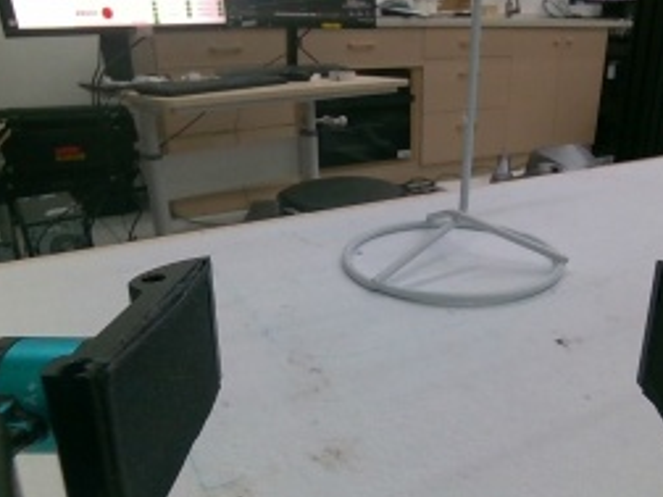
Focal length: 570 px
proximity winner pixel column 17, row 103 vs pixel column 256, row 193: Pixel column 256, row 193
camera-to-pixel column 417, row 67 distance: 8.3 feet
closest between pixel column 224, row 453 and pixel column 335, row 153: Pixel column 224, row 453
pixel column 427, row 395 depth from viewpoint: 0.8 feet
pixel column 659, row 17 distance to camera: 6.3 feet
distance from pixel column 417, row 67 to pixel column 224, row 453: 8.2 feet
